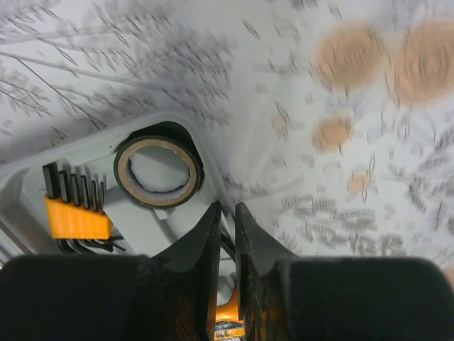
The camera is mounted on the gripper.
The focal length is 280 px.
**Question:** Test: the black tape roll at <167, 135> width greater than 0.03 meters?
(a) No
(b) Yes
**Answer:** (b)

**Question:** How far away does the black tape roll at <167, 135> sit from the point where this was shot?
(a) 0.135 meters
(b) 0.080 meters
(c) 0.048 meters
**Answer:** (a)

